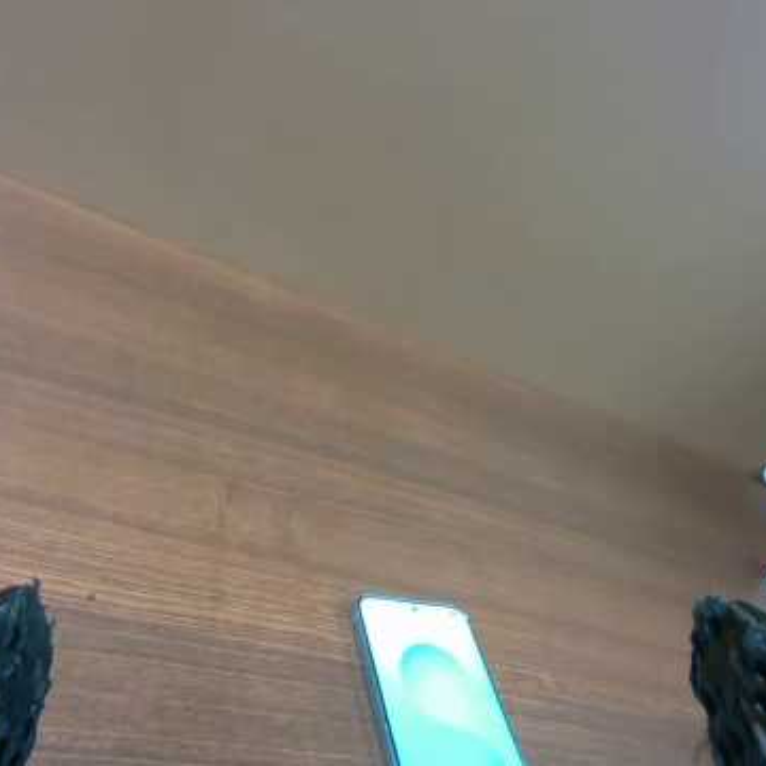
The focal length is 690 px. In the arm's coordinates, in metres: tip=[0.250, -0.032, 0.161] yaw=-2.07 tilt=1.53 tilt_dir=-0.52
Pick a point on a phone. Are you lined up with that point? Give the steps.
Phone: pixel (435, 692)
Spot straight below the gripper: below the picture
Gap right in the picture ≈ 0.115 m
Gap up in the picture ≈ 0.146 m
Picture right, in the arm's axes = (cos(yaw), sin(yaw)) = (cos(-2.07), sin(-2.07)) = (-0.479, -0.878)
Picture up, in the arm's axes = (-sin(yaw), cos(yaw)) = (0.878, -0.479)
Move = gap right · picture right + gap up · picture up = 0.115 · (-0.479, -0.878) + 0.146 · (0.878, -0.479) = (0.073, -0.171) m
Goal = tip + move = (0.250, -0.032) + (0.073, -0.171) = (0.323, -0.203) m
Distance to move = √(0.073² + (-0.171)²) = 0.186 m
Lined up (within 0.02 m)? 0.186 ≥ 0.02, so no
